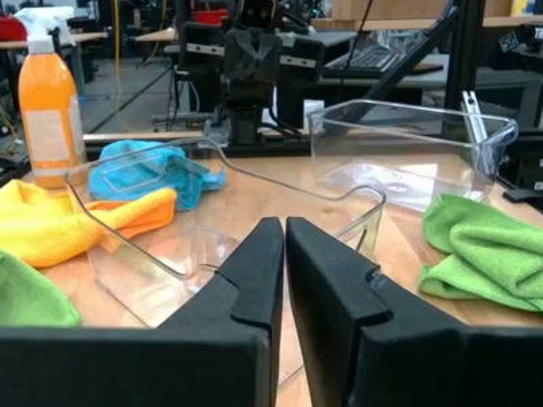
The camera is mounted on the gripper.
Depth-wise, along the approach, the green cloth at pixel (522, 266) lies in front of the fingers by 22.1 centimeters.
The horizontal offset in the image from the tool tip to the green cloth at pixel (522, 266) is 22.6 centimeters to the right.
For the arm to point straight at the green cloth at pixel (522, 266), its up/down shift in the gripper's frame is 14.7 centimeters down.
